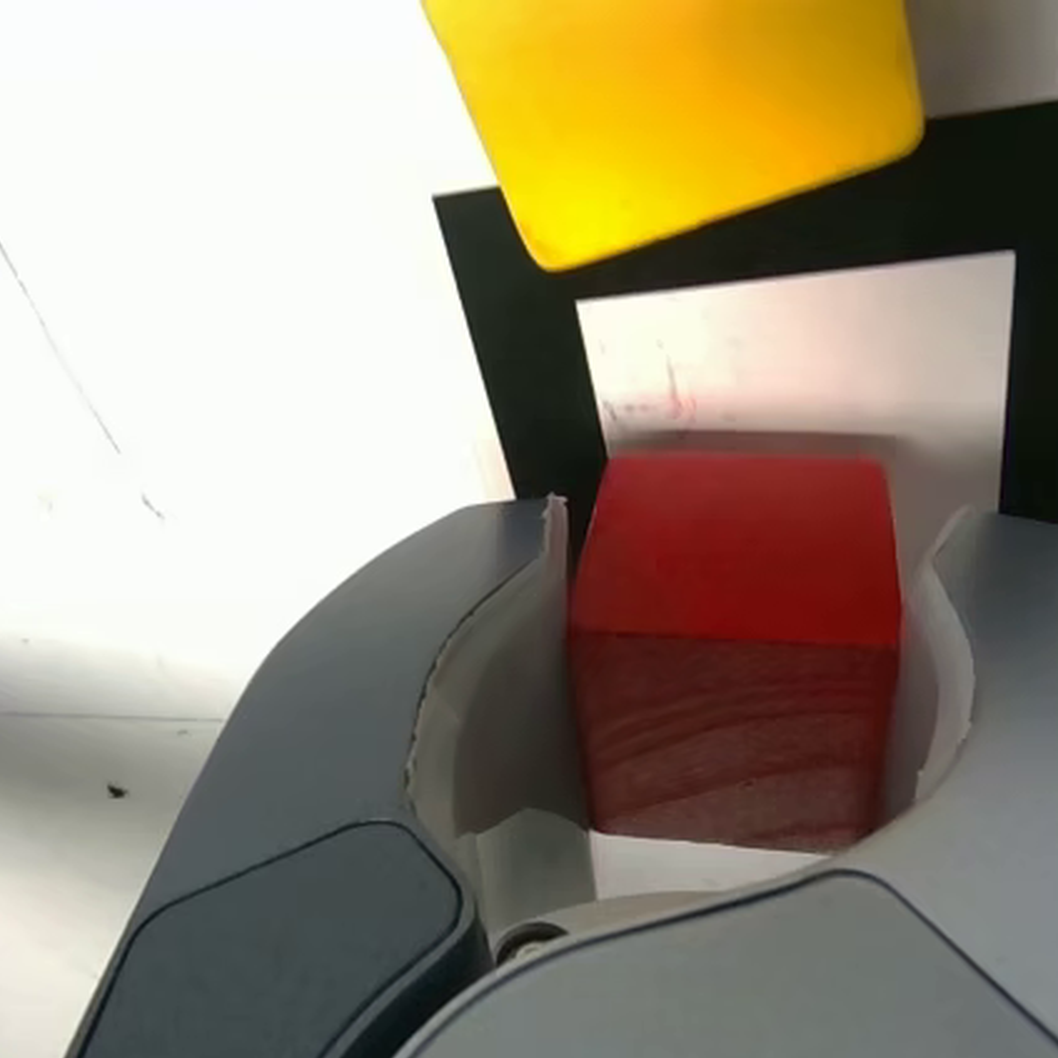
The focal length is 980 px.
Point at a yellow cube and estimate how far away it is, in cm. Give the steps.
Position in the image: (640, 123)
Endpoints: (482, 134), (919, 134)
Apparent span = 919 - 482 = 437 px
Real span ≈ 4.0 cm
Distance = focal length × real span / apparent span = 980 × 4.0 / 437 = 9.0 cm
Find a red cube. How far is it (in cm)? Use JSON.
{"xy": [734, 600], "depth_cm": 11.7}
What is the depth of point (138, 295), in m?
0.164
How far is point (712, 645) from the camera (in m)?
0.113
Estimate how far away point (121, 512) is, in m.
0.197
